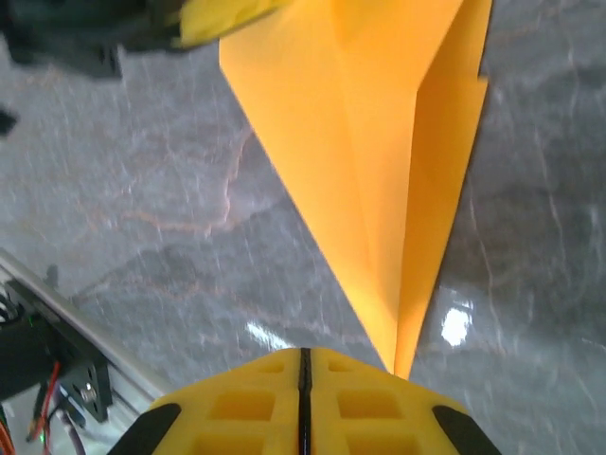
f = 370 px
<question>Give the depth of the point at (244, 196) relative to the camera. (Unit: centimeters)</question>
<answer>About 15.5 cm.</answer>
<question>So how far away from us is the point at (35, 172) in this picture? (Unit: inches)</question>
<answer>The depth is 11.5 in.</answer>
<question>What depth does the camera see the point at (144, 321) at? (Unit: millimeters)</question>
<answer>Looks like 238 mm.</answer>
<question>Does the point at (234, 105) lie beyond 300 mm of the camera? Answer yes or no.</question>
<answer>No.</answer>
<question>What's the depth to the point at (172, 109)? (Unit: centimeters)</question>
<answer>Somewhere near 16.9 cm.</answer>
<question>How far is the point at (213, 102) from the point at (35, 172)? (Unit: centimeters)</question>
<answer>roughly 22.6 cm</answer>
